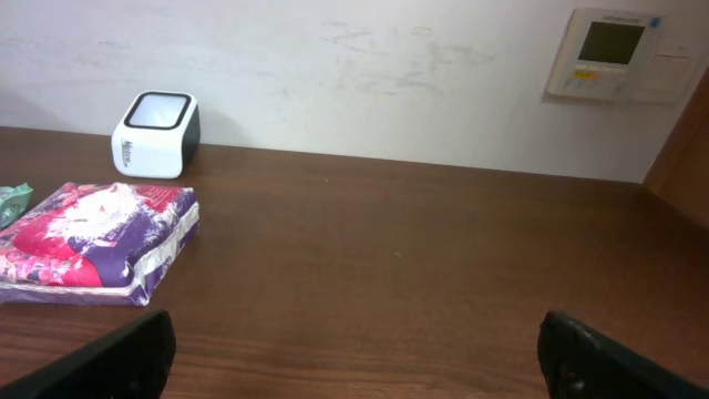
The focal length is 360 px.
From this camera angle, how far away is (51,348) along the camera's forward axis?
261 mm

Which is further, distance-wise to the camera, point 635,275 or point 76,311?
point 635,275

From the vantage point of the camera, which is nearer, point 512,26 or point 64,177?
point 64,177

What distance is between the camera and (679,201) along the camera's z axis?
0.602 meters

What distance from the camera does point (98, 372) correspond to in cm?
6.9

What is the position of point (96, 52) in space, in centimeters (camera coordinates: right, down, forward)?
(-39.3, -22.5, 54.9)

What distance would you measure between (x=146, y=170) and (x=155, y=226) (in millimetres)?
213

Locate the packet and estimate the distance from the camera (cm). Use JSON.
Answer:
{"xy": [100, 239], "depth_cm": 28.4}

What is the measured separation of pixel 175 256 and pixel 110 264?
0.240 ft

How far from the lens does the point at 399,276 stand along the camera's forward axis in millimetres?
369

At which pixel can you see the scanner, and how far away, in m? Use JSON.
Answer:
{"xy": [155, 134], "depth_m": 0.474}

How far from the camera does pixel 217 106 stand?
0.593 metres

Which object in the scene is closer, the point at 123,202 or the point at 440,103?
the point at 123,202

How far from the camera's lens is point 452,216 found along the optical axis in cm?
48.3

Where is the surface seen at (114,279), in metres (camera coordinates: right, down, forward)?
(-0.183, 0.063, 0.275)

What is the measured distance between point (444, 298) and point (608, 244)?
0.894 feet

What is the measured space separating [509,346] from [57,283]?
36.2 cm

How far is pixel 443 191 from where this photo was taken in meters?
0.548

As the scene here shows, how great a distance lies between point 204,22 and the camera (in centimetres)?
53.2
